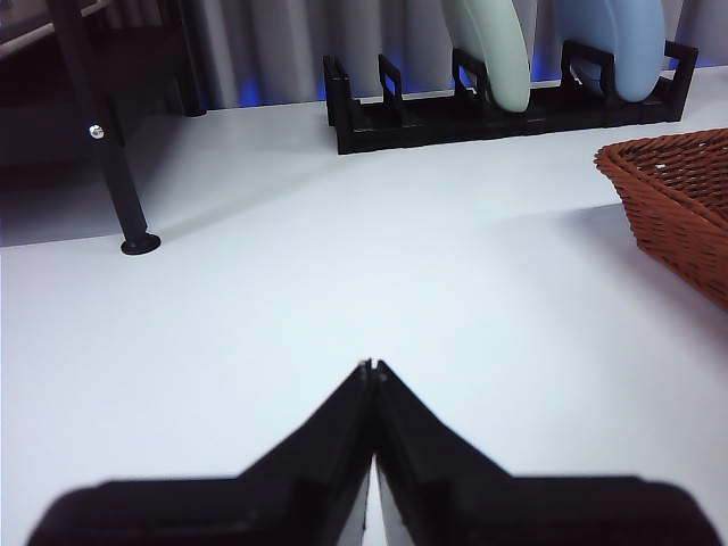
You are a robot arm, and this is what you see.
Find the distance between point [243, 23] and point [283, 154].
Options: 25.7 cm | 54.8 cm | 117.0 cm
25.7 cm
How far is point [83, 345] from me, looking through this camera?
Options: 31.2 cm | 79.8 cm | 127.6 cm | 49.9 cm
31.2 cm
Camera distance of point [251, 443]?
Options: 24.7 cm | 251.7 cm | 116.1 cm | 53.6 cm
24.7 cm
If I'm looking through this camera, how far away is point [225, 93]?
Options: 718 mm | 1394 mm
718 mm
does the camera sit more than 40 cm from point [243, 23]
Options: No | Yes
Yes
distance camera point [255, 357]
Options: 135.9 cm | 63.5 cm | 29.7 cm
29.7 cm
